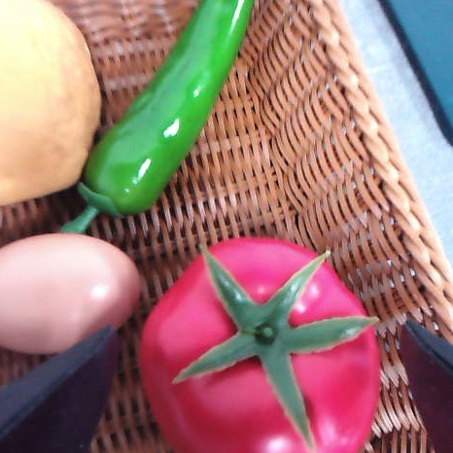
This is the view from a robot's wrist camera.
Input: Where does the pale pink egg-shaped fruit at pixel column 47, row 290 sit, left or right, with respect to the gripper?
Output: With respect to the fingers, the pale pink egg-shaped fruit at pixel column 47, row 290 is located on the left.
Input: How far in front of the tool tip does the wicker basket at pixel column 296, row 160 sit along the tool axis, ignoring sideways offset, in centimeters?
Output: In the gripper's forward direction, the gap from the tips to the wicker basket at pixel column 296, row 160 measures 10.2 centimeters.
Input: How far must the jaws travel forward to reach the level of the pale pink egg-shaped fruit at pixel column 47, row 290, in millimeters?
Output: Looking down the gripper's axis, the fingertips are behind the pale pink egg-shaped fruit at pixel column 47, row 290 by 31 millimeters.
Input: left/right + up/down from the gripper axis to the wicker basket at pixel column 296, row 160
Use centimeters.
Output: The alignment correction needed for the wicker basket at pixel column 296, row 160 in the gripper's own frame is 1.5 centimeters right and 2.9 centimeters up.
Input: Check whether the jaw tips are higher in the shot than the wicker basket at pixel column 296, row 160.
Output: No.
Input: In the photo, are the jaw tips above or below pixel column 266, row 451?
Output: In the photo, the jaw tips are above pixel column 266, row 451.
